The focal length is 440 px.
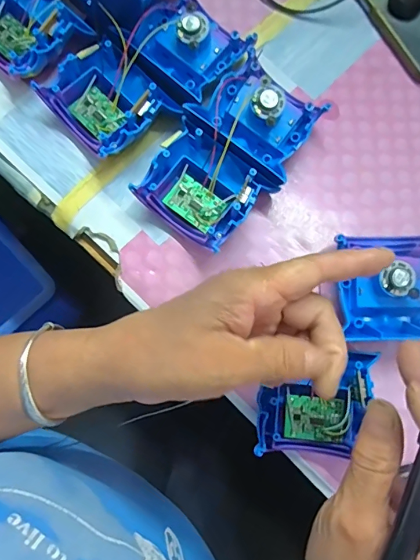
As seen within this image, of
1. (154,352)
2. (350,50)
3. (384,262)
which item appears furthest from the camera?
(350,50)

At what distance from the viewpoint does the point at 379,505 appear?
0.211 meters

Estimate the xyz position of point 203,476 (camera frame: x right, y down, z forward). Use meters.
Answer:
(-0.007, 0.196, 0.435)

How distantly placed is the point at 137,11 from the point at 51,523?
350 millimetres

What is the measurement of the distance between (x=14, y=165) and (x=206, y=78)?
174mm

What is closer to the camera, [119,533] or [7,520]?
[7,520]

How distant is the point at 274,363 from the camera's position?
0.217m

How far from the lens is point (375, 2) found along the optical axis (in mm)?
397

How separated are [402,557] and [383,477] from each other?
3.3 cm

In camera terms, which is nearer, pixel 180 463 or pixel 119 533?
pixel 119 533

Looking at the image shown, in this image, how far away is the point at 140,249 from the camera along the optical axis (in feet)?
1.156

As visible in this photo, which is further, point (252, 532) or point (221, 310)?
point (252, 532)

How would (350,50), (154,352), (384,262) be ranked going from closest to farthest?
1. (154,352)
2. (384,262)
3. (350,50)

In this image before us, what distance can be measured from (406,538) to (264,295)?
5.03 inches

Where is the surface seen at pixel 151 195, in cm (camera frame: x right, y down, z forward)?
(-4.5, -6.5, 33.6)

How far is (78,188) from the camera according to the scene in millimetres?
358

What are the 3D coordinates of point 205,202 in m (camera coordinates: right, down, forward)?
(-0.003, -0.061, 0.344)

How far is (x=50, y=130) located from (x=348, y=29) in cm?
28.4

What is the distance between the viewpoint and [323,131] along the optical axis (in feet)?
1.246

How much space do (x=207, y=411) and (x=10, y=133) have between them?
318mm

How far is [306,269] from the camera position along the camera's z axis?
23.0 centimetres

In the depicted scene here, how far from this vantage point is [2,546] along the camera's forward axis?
206mm

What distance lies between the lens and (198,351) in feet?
0.691
